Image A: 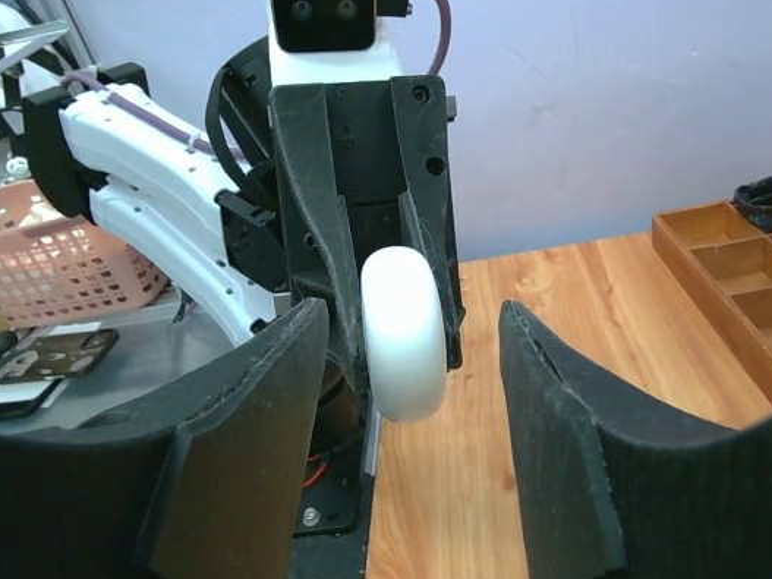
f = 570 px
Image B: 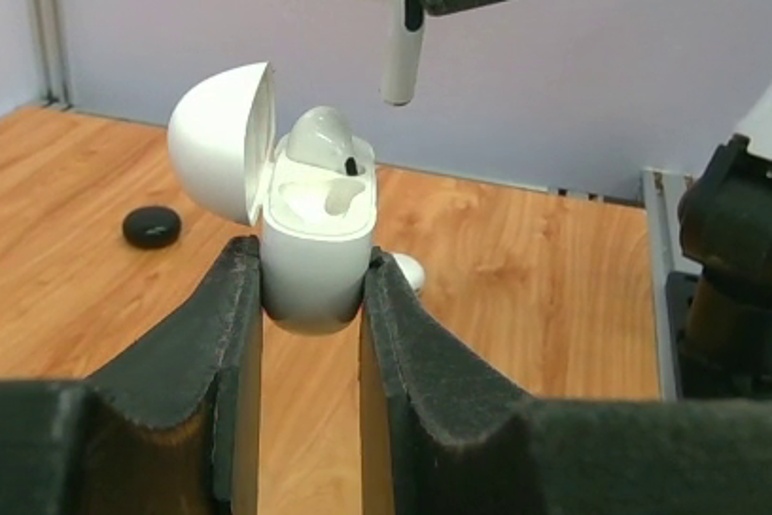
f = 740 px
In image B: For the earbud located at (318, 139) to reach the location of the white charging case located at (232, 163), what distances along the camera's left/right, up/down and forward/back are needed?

left 1.5 centimeters / down 0.4 centimeters / back 0.9 centimeters

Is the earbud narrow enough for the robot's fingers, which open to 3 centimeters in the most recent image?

yes

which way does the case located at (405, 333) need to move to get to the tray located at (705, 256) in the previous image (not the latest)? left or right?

right

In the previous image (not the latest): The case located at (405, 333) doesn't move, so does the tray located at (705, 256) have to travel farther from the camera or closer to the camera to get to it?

closer

